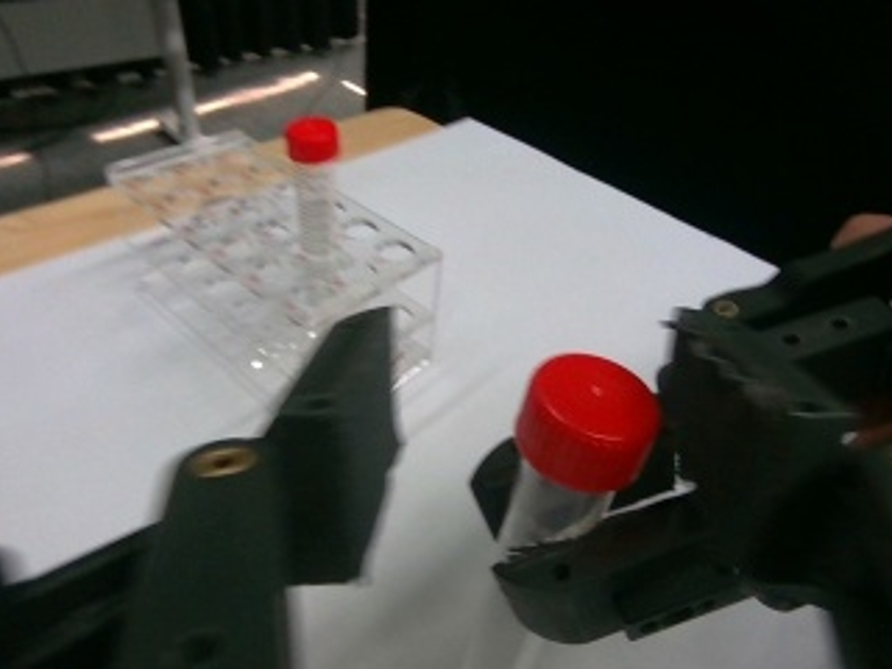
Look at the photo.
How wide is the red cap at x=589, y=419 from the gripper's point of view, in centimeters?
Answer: 2.0cm.
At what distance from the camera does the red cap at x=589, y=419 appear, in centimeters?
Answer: 8.8cm.
